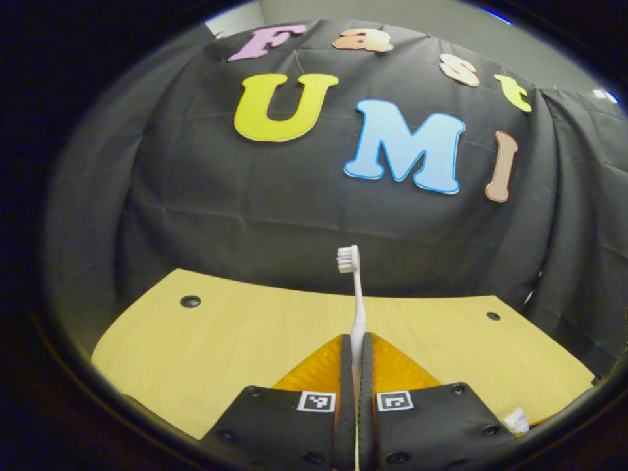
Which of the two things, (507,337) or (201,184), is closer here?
(507,337)

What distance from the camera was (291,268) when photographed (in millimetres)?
682

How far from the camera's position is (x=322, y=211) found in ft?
2.031

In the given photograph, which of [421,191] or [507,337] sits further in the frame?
[421,191]

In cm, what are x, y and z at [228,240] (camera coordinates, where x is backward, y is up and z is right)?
(-67.0, -1.7, -29.2)

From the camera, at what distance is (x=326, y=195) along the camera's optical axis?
60.4cm

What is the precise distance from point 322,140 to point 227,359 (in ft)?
2.123

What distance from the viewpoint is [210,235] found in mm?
671

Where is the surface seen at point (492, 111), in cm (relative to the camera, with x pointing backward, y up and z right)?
(-42.7, 55.7, 63.0)

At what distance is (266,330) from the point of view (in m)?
0.386

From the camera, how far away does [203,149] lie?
1.933 feet

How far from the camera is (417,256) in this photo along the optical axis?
0.628 metres

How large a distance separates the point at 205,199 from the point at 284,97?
45.6 cm

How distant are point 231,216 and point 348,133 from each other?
0.464m

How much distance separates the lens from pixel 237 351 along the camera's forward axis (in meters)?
0.311

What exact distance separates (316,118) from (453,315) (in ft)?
2.533

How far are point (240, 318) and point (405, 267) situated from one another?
21.09 inches

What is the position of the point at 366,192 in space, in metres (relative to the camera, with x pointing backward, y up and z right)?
(-0.590, 0.145, 0.152)

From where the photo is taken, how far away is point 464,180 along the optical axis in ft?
1.762

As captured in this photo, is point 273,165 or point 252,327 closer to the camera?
point 252,327

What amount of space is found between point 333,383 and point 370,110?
698 mm
